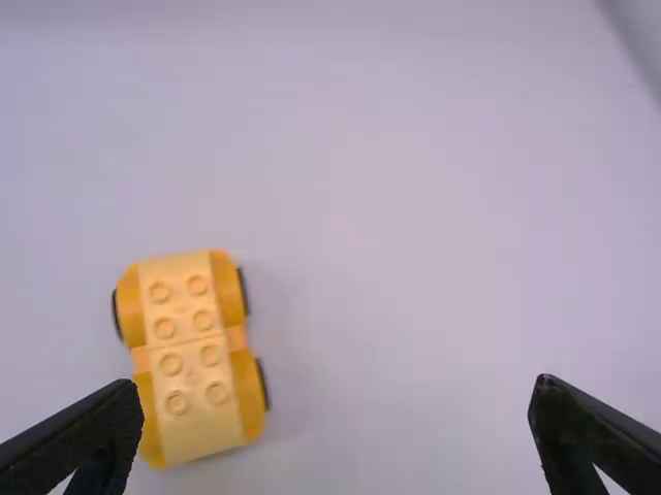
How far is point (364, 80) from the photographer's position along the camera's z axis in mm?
304

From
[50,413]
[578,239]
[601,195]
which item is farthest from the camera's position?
[601,195]

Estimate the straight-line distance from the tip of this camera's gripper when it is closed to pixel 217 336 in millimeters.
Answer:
95

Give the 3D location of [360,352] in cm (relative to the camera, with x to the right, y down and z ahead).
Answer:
(1.6, 5.6, 22.9)

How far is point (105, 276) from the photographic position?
0.21 meters

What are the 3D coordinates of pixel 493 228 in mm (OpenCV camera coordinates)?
(112, -17, 282)

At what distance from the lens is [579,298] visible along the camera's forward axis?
0.28 m

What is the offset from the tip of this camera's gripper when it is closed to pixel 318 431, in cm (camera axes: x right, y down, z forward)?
(-0.8, 5.8, 11.4)

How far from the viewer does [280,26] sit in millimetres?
304

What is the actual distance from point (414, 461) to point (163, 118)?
9.85 inches

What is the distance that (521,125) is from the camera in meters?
0.33

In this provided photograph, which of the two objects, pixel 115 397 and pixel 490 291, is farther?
pixel 490 291

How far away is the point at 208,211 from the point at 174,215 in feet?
0.06

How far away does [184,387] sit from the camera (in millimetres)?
165

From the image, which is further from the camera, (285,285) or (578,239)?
(578,239)

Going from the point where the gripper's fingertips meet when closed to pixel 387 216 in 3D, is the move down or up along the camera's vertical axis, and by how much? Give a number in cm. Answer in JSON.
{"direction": "up", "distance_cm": 5.9}

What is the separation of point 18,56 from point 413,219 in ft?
0.87

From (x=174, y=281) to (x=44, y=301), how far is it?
77 mm

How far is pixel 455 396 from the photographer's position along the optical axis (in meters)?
0.23

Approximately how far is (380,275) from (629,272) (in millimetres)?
197

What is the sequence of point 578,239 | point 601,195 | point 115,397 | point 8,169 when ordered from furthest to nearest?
point 601,195
point 578,239
point 8,169
point 115,397

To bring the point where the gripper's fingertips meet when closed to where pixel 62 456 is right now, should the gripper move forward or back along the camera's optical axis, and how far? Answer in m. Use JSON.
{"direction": "back", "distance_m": 0.026}

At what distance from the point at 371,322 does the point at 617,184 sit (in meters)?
0.25

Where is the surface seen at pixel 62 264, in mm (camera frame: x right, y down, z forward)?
(-140, 6, 209)

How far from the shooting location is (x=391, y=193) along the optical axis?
273 millimetres

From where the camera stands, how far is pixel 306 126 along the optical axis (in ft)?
0.91

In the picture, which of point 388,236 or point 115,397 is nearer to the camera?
point 115,397
